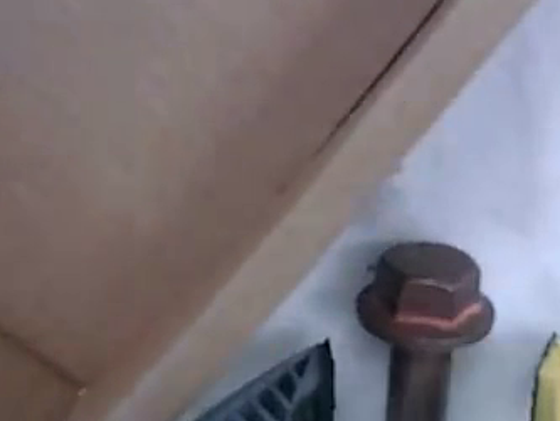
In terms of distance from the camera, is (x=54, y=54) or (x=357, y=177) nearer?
(x=357, y=177)

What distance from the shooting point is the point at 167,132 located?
140 mm

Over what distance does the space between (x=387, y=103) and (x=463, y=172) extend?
0.04m

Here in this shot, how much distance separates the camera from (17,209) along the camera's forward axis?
15.0cm

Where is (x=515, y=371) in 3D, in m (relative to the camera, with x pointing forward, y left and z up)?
(0.136, -0.044, -0.030)

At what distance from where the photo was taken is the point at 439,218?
133 mm

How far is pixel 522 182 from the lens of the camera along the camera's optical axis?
0.420 ft

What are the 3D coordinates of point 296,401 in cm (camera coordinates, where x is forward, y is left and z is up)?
(11.3, -0.2, -2.8)

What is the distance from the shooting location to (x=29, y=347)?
155mm

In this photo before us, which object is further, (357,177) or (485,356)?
(485,356)

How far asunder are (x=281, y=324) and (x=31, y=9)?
7.1 centimetres

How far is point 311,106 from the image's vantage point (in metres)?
0.13

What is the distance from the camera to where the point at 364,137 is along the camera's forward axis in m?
0.09

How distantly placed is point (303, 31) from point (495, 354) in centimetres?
6.7

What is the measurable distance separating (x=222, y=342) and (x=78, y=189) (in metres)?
0.06

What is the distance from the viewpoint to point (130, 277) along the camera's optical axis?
149mm
